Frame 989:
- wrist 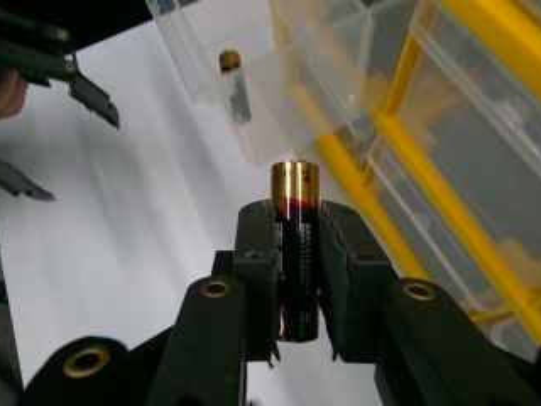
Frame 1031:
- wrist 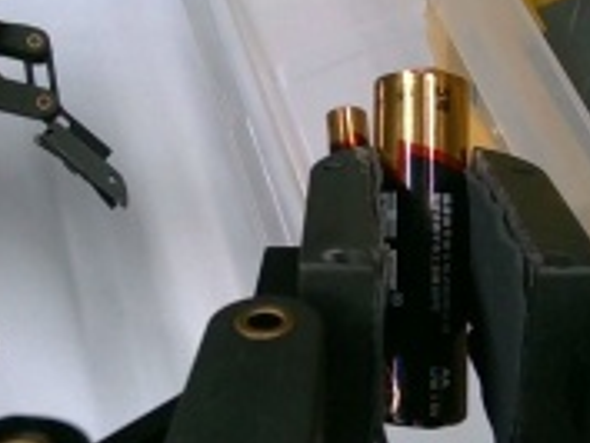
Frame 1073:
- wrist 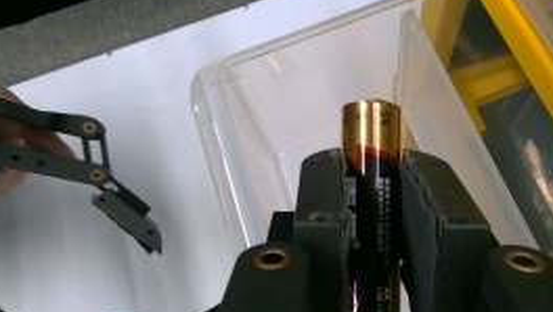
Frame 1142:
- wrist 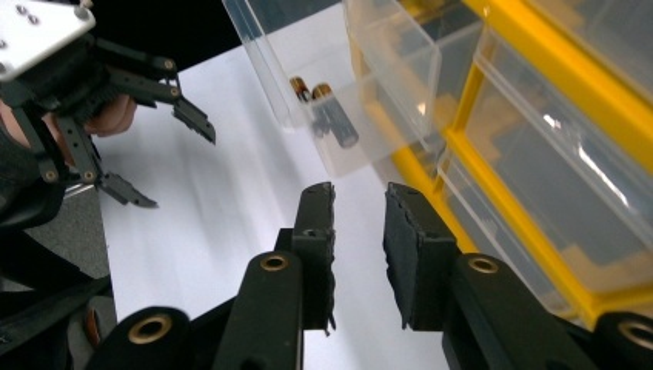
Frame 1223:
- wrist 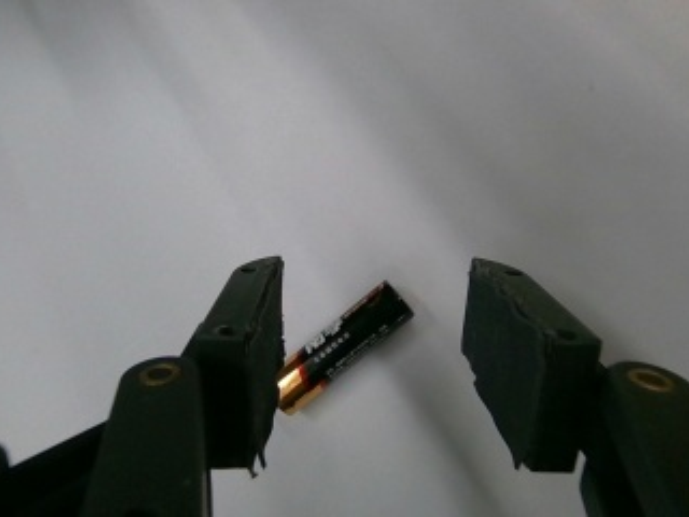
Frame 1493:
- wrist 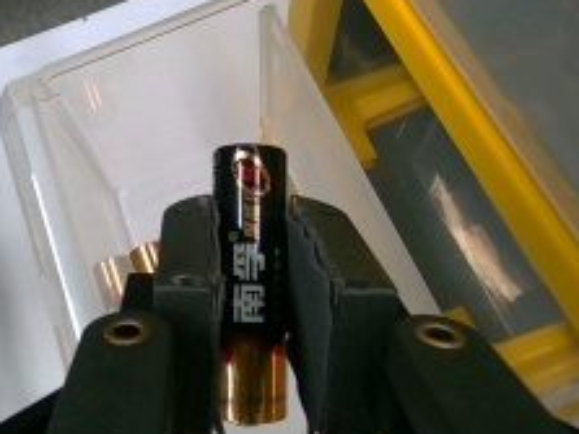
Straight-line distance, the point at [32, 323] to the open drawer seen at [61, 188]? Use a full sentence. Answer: The vector from the point at [32, 323] to the open drawer seen at [61, 188] has a length of 20.6 cm.
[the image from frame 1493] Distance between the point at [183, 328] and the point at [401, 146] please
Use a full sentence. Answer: Taking depth into account, the point at [183, 328] and the point at [401, 146] are 17.0 cm apart.
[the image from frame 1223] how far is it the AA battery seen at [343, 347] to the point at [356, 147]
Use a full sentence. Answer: Between the AA battery seen at [343, 347] and the point at [356, 147], the distance is 7.1 cm.
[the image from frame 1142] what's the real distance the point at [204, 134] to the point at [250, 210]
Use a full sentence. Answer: The actual distance between the point at [204, 134] and the point at [250, 210] is close to 10.8 cm.
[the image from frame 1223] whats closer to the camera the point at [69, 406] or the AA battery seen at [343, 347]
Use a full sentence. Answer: Weighing the point at [69, 406] against the AA battery seen at [343, 347] for camera distance, the nearer is the AA battery seen at [343, 347].
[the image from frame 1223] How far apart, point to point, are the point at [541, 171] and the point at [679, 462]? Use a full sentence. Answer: Between the point at [541, 171] and the point at [679, 462], the distance is 11.1 cm.
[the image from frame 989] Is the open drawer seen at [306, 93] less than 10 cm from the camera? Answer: No.
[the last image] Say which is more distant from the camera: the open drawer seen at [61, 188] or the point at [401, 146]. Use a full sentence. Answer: Checking the open drawer seen at [61, 188] against the point at [401, 146], the farther from the camera turns out to be the point at [401, 146].
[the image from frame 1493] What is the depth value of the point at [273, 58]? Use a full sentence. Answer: The depth of the point at [273, 58] is 17.0 cm.
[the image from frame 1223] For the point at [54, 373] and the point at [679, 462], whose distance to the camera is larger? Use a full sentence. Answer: Of the point at [54, 373] and the point at [679, 462], the one with the larger depth is the point at [54, 373].
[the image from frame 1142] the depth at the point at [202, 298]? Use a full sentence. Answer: The point at [202, 298] is at a depth of 31.6 cm.
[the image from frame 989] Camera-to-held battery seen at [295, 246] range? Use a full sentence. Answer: The distance from the camera to the held battery seen at [295, 246] comes out to 9.8 cm.
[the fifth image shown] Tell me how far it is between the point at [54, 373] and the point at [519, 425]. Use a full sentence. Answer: The actual distance between the point at [54, 373] and the point at [519, 425] is close to 16.3 cm.
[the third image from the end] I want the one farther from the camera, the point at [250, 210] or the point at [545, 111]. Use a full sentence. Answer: Looking at the point at [250, 210] and the point at [545, 111], the one further back is the point at [250, 210].
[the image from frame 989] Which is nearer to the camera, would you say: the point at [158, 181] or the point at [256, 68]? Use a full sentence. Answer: Comparing the point at [158, 181] with the point at [256, 68], the nearer to the camera is the point at [256, 68].
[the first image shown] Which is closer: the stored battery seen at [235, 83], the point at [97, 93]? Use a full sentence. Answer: The nearer to the camera, of the stored battery seen at [235, 83] and the point at [97, 93], is the stored battery seen at [235, 83].
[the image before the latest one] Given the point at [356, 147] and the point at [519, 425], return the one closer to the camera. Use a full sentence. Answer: Looking at the point at [356, 147] and the point at [519, 425], the camera sits closer to the point at [519, 425].
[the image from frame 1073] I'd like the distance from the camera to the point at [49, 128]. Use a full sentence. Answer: The point at [49, 128] sits 22.6 cm from the camera.
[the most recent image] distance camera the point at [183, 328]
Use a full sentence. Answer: The point at [183, 328] has a depth from the camera of 7.5 cm.
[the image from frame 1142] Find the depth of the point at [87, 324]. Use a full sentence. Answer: The camera is separated from the point at [87, 324] by 39.8 cm.
